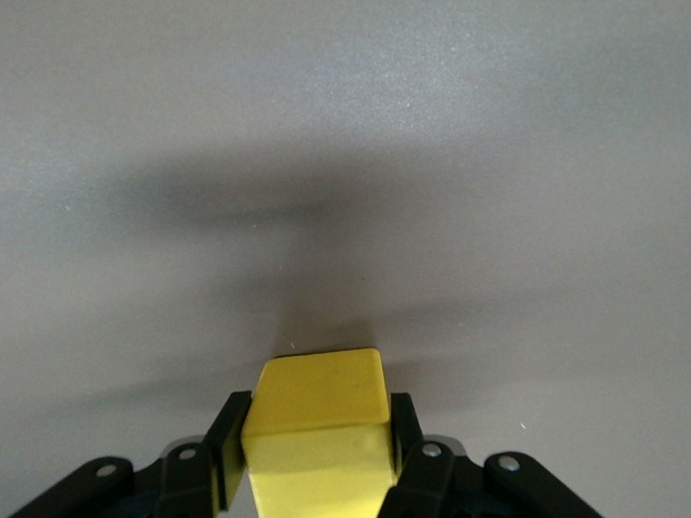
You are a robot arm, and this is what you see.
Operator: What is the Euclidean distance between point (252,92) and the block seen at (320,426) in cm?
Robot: 11.8 cm.
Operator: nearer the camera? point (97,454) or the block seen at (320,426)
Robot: The block seen at (320,426).
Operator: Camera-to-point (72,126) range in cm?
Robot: 15.2 cm.
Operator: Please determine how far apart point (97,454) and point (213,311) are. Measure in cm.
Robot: 9.6 cm.
